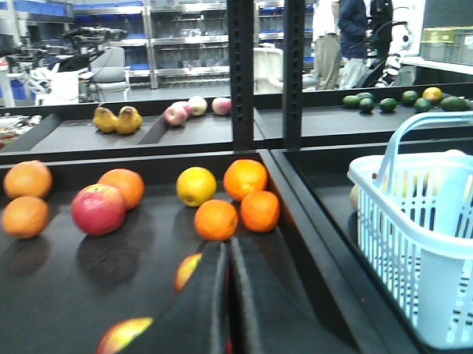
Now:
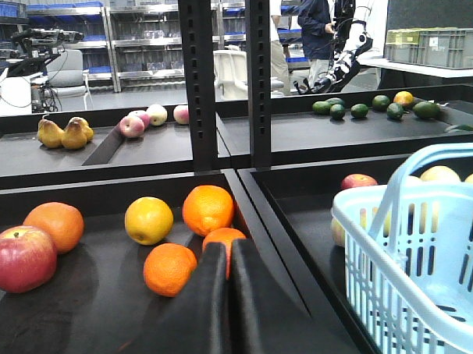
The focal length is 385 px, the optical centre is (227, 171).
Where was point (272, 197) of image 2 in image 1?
[300, 173]
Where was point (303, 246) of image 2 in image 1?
[325, 208]
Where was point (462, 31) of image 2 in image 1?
out of view
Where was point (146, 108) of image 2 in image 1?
[187, 100]
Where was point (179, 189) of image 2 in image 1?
[220, 165]
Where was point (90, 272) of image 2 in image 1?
[150, 224]
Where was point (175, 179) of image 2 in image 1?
[216, 156]
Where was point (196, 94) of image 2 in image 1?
[238, 83]
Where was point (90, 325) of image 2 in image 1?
[154, 257]
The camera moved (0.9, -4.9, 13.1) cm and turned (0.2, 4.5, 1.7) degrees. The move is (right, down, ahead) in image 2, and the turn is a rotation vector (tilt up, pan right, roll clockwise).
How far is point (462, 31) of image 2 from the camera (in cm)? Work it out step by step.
In image 1: out of view, so can't triangulate
Depth by eye ~ 216.5 cm
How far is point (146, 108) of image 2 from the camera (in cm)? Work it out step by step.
In image 1: (187, 100)
Lens distortion: small
Corrected for the turn = (187, 100) rotated by (-0.2, -4.5, -1.7) degrees = (154, 102)
Parallax in x = 154 - 146 = 8 px, too small to triangulate
Depth by eye ~ 156.0 cm
